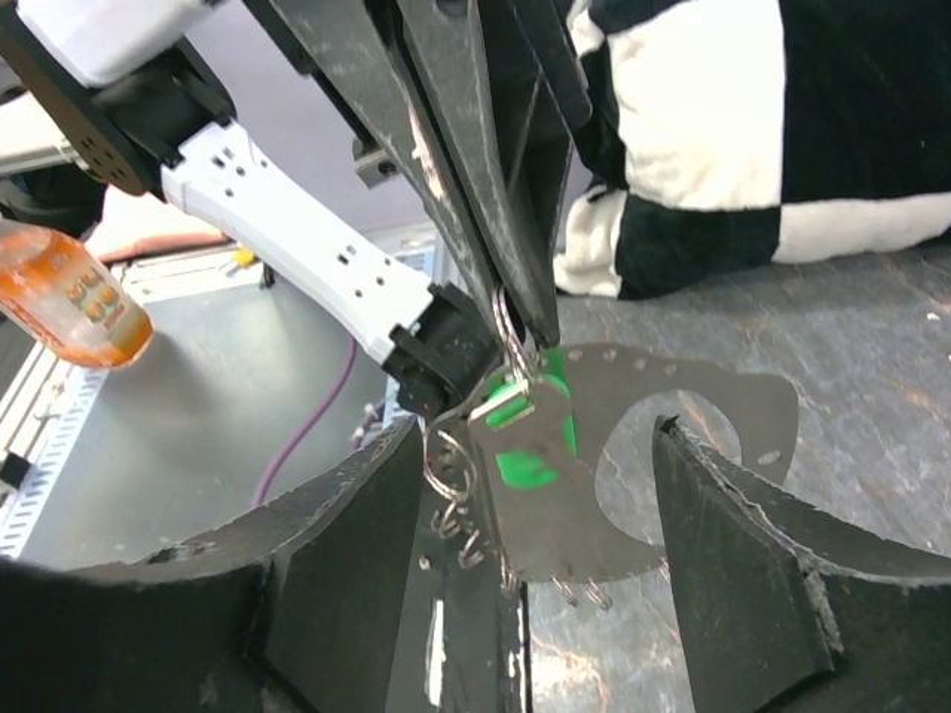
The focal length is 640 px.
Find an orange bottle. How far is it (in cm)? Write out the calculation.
Location: (49, 285)
Edge pixels: (15, 320), (79, 244)
Size in the image = √((79 − 15)² + (320 − 244)²) = 99 px
Physical size ≈ 9.7 cm
Distance = focal length × physical size ÷ size in the image = 640 × 9.7 ÷ 99 = 62.7 cm
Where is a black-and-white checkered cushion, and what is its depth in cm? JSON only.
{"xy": [816, 129], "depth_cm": 49.0}
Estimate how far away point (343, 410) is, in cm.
62.2
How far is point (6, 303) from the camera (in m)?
0.622
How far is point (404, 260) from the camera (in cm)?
74.8
